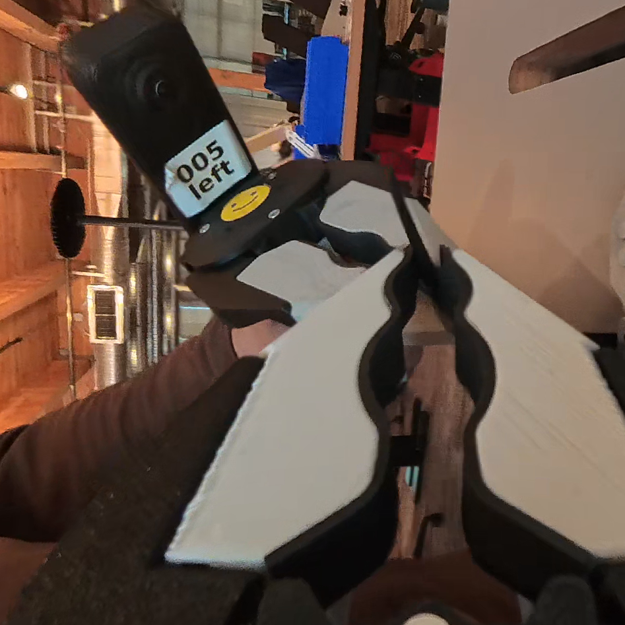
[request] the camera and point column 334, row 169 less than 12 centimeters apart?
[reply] no
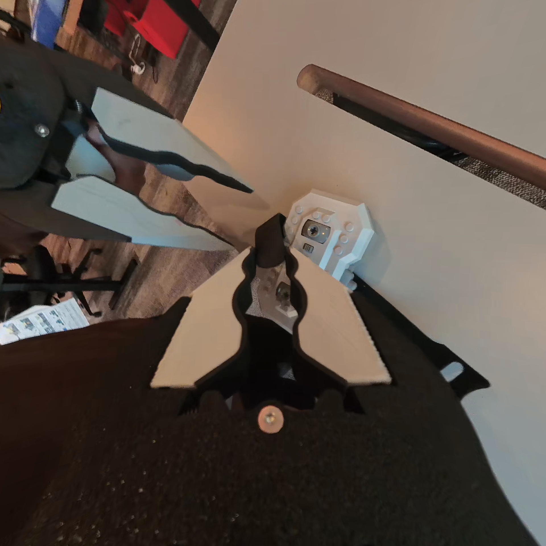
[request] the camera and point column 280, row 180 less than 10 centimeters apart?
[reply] no
